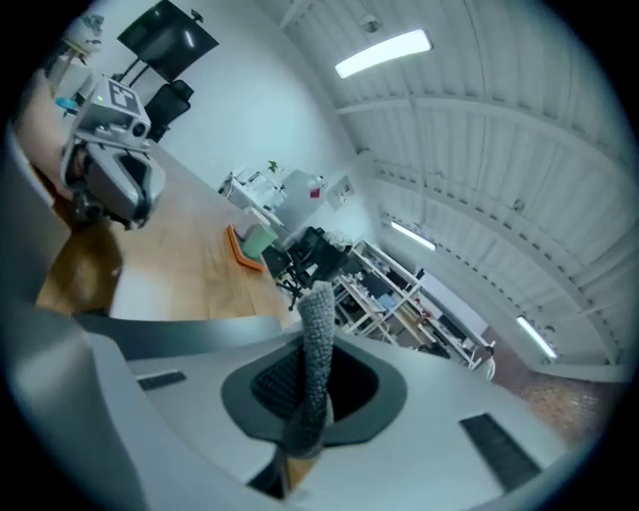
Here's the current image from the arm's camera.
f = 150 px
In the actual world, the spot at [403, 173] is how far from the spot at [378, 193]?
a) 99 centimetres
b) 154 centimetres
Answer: a
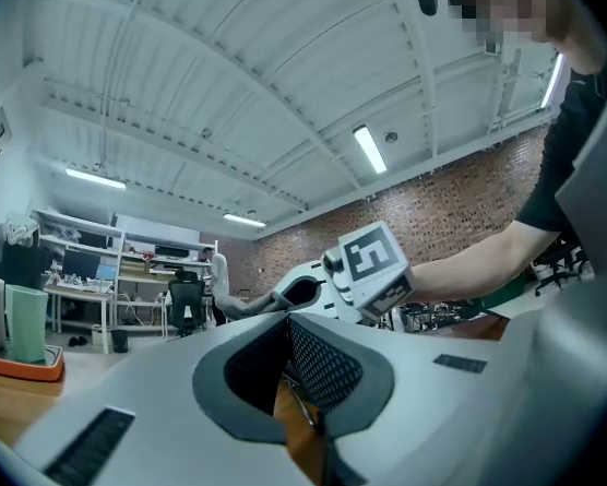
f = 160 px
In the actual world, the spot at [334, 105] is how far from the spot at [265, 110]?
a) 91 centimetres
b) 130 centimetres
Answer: a
